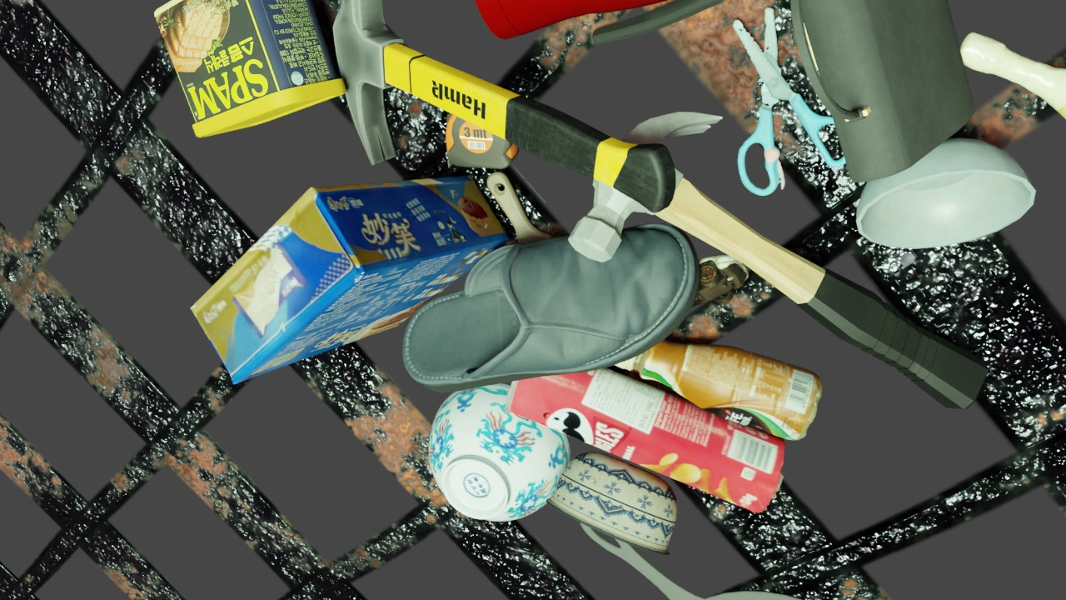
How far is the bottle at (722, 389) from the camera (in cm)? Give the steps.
Opposite edges: (618, 363), (807, 430)
True size across the view ≈ 16.6 cm
Size in pixels = √((807 - 618)² + (430 - 363)²) = 201 px
Focal length ≈ 760 px
Depth = focal length × true size / size in pixels = 760 × 16.6 / 201 = 62.8 cm
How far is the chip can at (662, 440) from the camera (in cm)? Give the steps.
Opposite edges: (514, 381), (777, 489)
True size across the view ≈ 24.5 cm
Size in pixels = √((777 - 514)² + (489 - 381)²) = 284 px
Depth = focal length × true size / size in pixels = 760 × 24.5 / 284 = 65.6 cm
